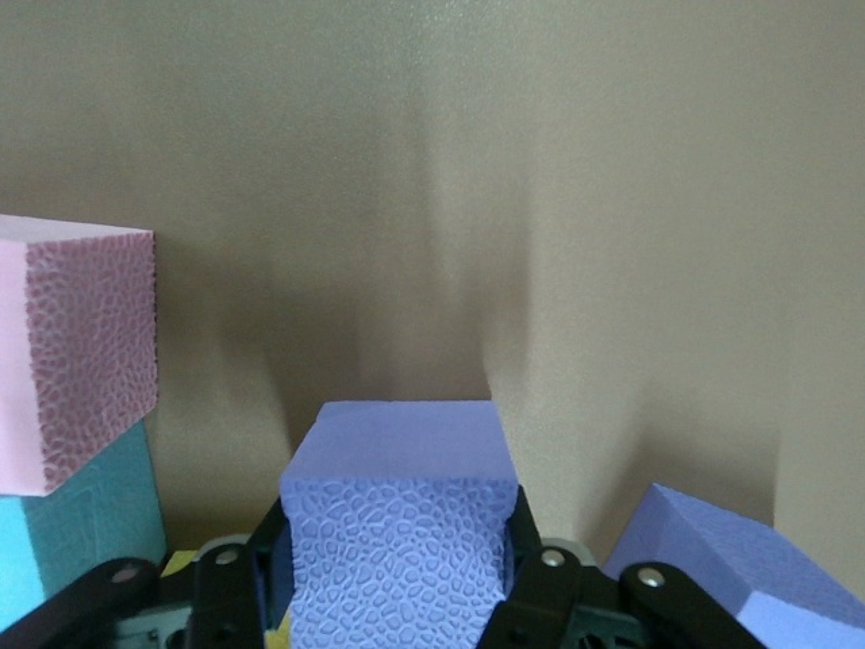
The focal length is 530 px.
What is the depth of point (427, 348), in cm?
18.1
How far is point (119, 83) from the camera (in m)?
0.156
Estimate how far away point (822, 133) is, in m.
0.175
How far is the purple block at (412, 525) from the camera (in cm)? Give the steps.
Actual span ≈ 5.4 cm
Endpoints: (292, 525), (504, 525)
Span in pixels = 504 − 292 = 212 px
Depth = focal length × actual span / span in pixels = 530 × 5.4 / 212 = 13.5 cm
